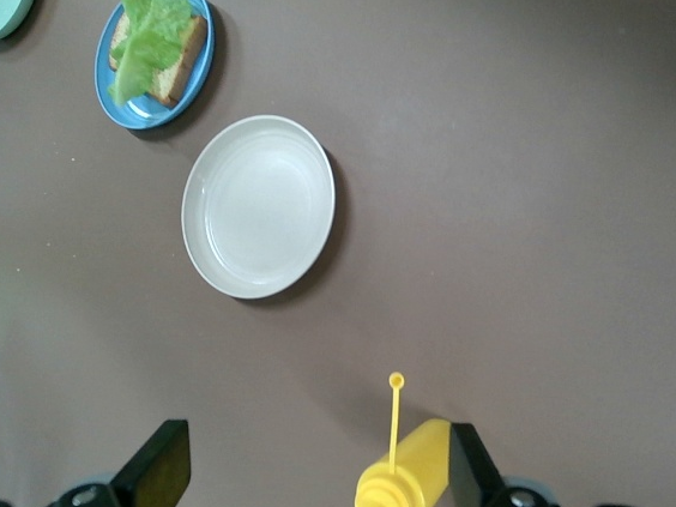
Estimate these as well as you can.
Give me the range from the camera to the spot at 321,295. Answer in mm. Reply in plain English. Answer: The spot at 321,295 lies at roughly 485 millimeters from the camera.
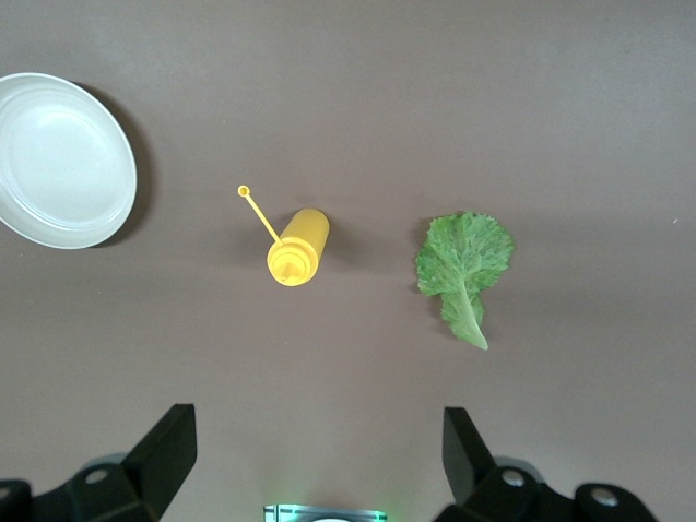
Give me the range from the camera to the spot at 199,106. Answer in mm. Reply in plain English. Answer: The spot at 199,106 lies at roughly 487 millimeters from the camera.
